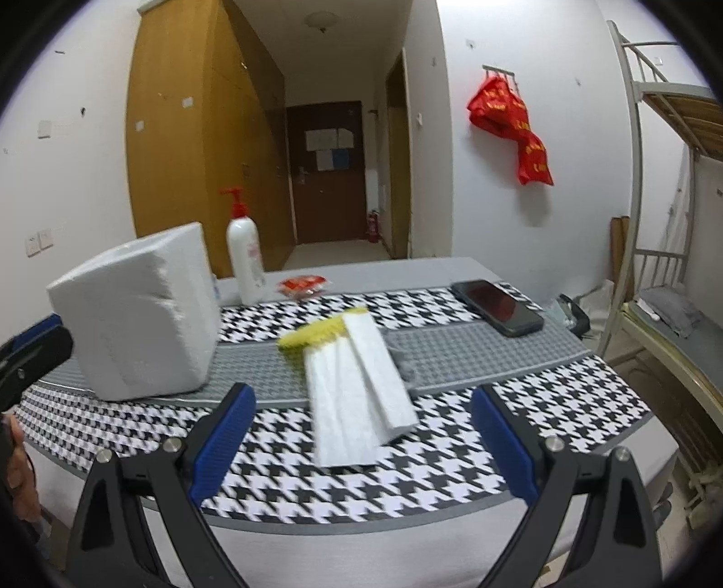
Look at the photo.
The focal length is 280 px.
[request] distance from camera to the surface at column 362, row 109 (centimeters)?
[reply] 326cm
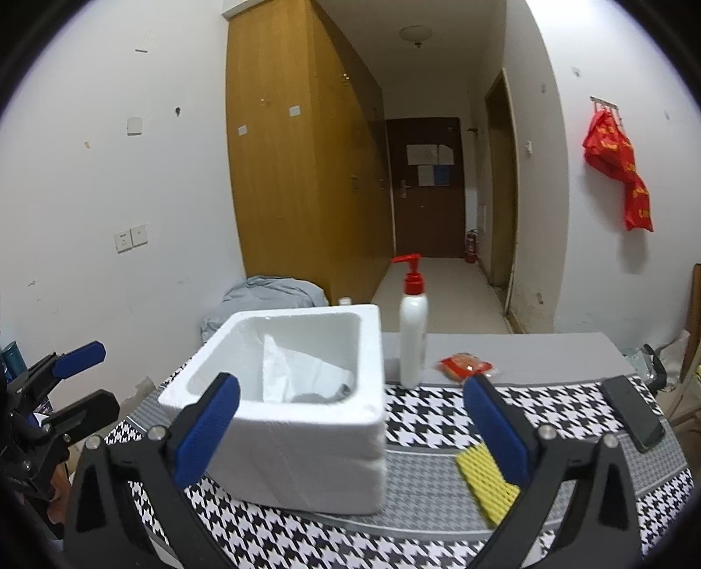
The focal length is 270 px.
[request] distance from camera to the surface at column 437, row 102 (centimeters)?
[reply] 285cm
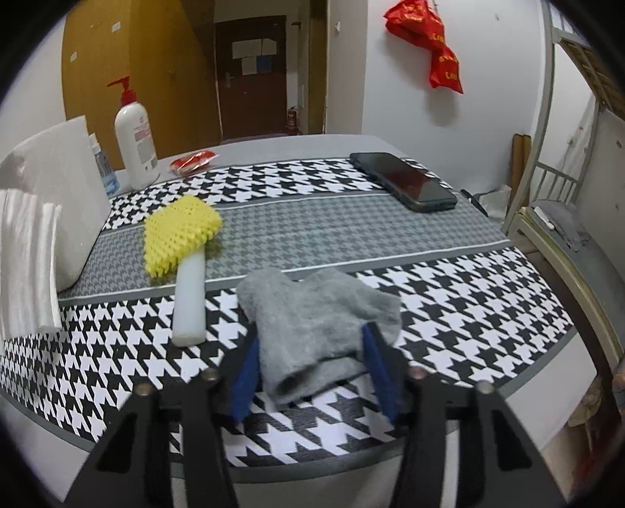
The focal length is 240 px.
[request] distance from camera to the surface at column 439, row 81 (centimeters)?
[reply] 87cm
